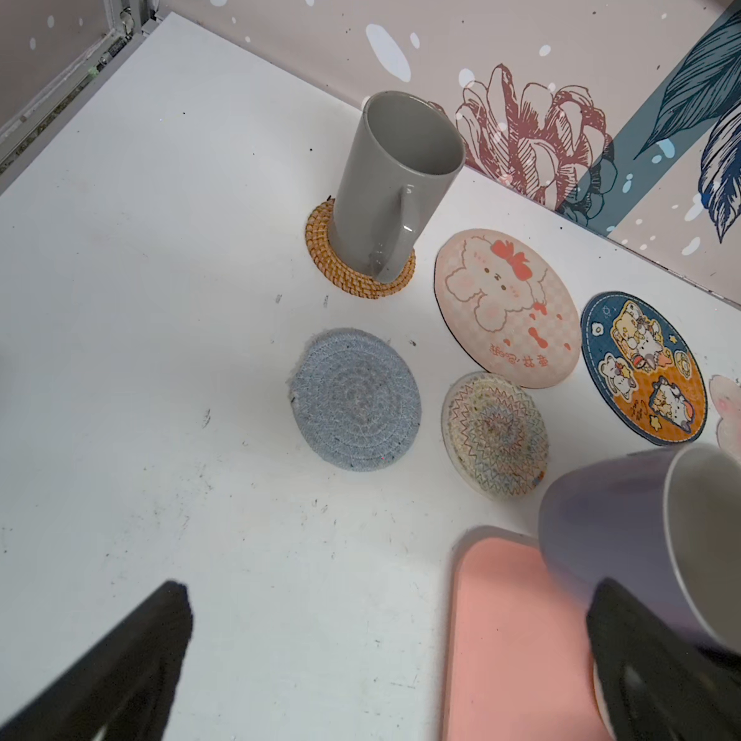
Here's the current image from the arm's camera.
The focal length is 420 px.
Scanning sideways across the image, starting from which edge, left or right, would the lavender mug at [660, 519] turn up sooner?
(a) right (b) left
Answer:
a
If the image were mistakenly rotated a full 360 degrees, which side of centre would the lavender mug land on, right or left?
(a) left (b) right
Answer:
b
